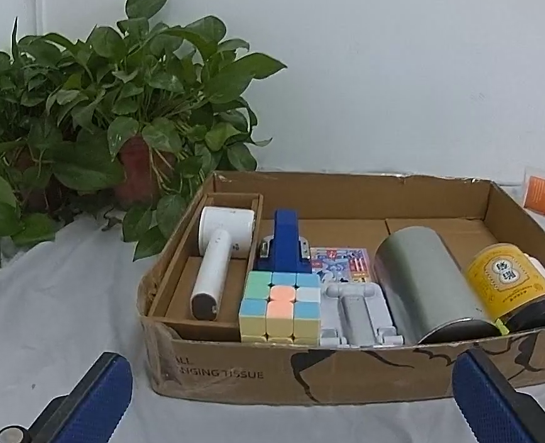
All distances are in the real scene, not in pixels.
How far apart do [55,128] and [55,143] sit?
0.034 meters

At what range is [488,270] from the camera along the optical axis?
33.4 cm

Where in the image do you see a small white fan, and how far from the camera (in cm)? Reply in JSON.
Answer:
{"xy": [221, 250], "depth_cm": 39.0}

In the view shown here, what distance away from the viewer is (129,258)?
20.93 inches

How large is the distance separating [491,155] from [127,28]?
74.9 centimetres

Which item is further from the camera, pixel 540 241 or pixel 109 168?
pixel 109 168

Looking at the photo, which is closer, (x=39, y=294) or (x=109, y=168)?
(x=39, y=294)

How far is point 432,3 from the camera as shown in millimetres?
624

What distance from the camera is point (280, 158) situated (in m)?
0.773

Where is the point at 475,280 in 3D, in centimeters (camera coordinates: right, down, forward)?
(19.9, 5.7, 34.1)

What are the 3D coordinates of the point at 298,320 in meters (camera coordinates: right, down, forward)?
(0.018, 0.070, 0.268)

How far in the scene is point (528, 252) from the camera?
1.443 ft

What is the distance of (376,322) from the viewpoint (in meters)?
0.322

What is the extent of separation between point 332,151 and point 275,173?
213mm

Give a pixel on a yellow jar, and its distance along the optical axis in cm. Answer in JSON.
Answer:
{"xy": [510, 285], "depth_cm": 30.2}

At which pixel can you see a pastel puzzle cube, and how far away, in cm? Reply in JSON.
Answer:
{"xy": [281, 305], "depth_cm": 28.0}

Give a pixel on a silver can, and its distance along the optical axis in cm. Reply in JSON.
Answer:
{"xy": [429, 291], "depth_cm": 31.3}

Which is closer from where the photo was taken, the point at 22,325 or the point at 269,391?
the point at 269,391

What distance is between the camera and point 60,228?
1.934 ft

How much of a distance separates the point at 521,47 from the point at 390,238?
0.606 meters

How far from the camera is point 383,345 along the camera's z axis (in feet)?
0.893
